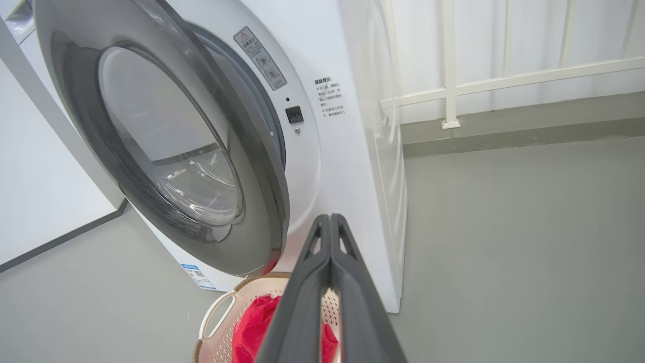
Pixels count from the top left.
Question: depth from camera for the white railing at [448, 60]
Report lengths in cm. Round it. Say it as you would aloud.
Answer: one hundred three centimetres

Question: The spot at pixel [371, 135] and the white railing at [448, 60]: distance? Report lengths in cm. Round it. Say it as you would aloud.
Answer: ninety-six centimetres

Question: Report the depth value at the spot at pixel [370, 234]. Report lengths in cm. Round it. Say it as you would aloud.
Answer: forty-two centimetres

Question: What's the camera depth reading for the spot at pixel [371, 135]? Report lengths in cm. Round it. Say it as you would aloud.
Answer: thirty-five centimetres

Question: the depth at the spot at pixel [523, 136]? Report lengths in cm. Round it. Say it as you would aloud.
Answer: ninety-six centimetres

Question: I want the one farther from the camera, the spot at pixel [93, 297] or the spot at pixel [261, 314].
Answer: the spot at pixel [93, 297]

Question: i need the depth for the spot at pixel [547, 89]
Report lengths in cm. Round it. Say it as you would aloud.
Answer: one hundred three centimetres

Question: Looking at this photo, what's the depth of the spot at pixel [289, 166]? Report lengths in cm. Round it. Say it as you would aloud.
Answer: forty-one centimetres

